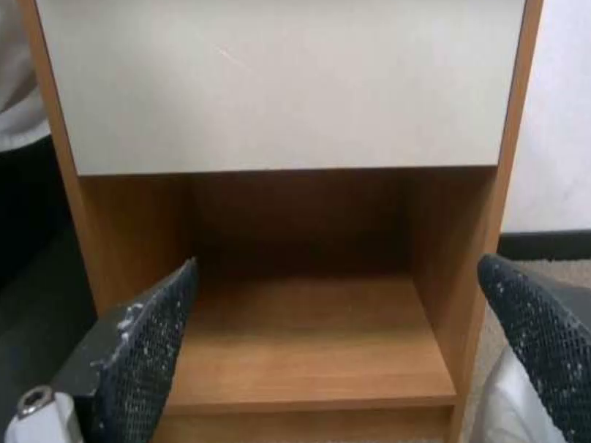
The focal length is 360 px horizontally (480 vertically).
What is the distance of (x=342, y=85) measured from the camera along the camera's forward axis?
0.950ft

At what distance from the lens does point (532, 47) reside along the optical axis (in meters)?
0.278

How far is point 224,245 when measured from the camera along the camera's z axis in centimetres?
66.2

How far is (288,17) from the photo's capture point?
275 millimetres

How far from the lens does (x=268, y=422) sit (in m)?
0.432

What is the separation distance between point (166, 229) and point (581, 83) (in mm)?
719

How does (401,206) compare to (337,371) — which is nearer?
(337,371)

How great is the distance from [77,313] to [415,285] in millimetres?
491

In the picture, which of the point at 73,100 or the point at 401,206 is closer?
the point at 73,100

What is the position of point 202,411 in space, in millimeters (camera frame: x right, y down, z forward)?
(-109, 169, 419)

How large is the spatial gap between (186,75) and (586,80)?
680mm

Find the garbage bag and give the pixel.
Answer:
[503, 426]

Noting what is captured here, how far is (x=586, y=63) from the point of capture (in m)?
0.596

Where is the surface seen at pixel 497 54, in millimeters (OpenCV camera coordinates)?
(161, -100, 280)

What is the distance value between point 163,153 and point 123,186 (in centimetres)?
12.3

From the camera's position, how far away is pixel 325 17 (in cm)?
27.4

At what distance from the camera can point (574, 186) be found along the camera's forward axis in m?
0.671

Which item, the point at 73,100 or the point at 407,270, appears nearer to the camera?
the point at 73,100
